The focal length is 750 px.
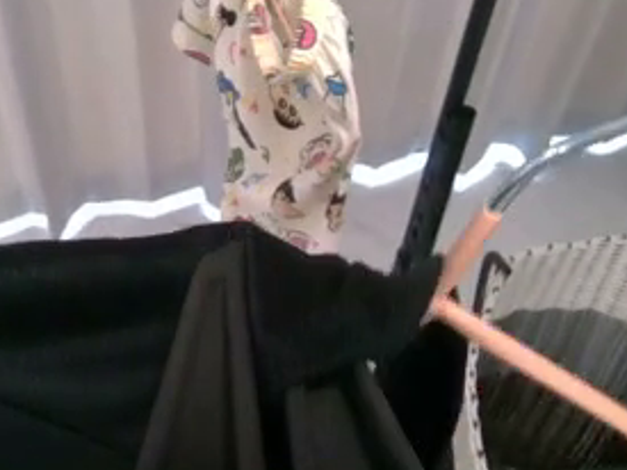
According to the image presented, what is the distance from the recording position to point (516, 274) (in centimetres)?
116.4

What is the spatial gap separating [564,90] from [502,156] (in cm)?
21.0

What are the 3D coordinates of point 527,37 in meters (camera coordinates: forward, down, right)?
(1.809, -0.441, 0.472)

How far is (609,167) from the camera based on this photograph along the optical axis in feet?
6.65

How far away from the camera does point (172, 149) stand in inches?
68.63

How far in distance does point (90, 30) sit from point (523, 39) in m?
0.97

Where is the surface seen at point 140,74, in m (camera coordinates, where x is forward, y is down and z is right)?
(1.567, -0.342, -0.370)

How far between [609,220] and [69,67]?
1.30m

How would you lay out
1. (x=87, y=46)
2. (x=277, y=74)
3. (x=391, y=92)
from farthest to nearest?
(x=391, y=92) > (x=87, y=46) > (x=277, y=74)

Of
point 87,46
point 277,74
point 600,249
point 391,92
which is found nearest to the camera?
point 277,74

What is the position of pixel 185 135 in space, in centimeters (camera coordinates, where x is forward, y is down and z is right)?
(173.2, -23.1, -30.1)

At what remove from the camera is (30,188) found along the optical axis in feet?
5.42

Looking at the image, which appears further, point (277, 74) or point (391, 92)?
point (391, 92)

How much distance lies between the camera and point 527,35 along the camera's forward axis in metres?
1.80

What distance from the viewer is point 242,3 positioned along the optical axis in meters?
0.69

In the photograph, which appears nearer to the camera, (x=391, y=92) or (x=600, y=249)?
(x=600, y=249)

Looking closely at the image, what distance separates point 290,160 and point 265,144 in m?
0.03

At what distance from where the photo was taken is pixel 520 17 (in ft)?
5.75

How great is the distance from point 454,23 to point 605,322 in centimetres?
73.9

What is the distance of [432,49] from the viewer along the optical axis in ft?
5.67

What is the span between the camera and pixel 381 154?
1931mm

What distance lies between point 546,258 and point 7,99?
3.510 ft

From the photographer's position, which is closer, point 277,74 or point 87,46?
point 277,74
